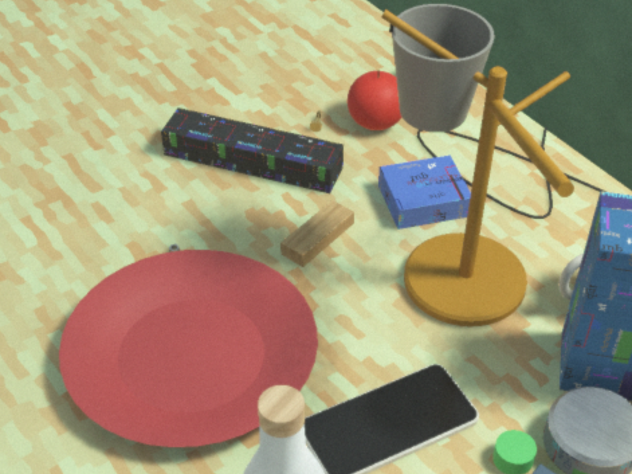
Operator: Which lies at a shorter distance from the camera: pixel (x=330, y=458) or the block @ (x=317, y=232)? Reply in plain English.
Robot: pixel (x=330, y=458)
Operator: Measure the block @ (x=317, y=232) to pixel (x=330, y=458), straight line. Reply in plain English.
Robot: It's about 27.3 cm.
Operator: Camera-to-pixel (x=235, y=266) range? Reply in plain English.
Robot: Maybe 105.0 cm.
Operator: Camera distance of pixel (x=212, y=254)? Reply in plain English.
Robot: Its depth is about 105.7 cm.
Operator: what depth is pixel (x=270, y=459) at
Reply in plain English.
Robot: Maybe 68.8 cm.
